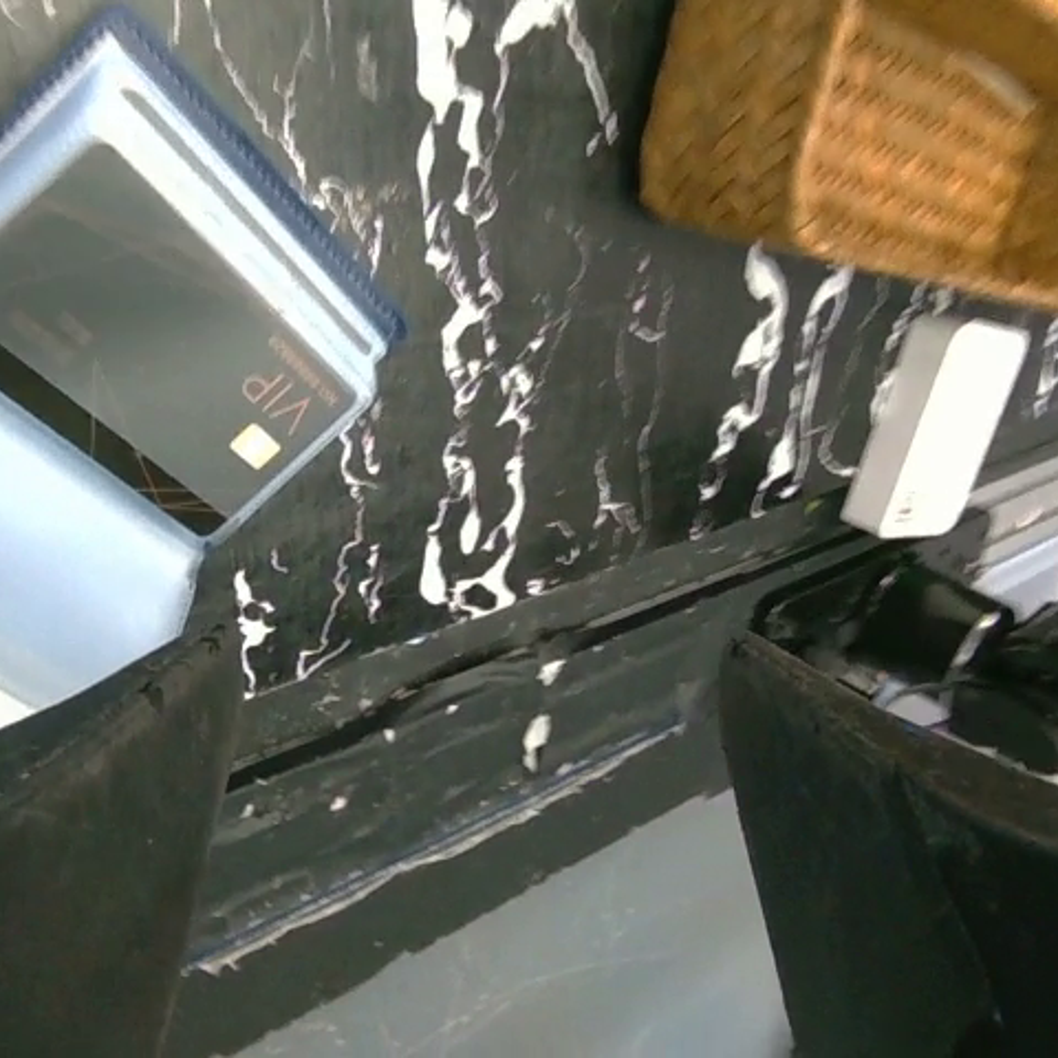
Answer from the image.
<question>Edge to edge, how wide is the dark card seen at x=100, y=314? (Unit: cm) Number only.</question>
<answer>5.2</answer>
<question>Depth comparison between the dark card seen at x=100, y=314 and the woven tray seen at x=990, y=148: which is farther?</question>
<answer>woven tray</answer>
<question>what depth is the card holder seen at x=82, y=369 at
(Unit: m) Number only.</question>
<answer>0.205</answer>
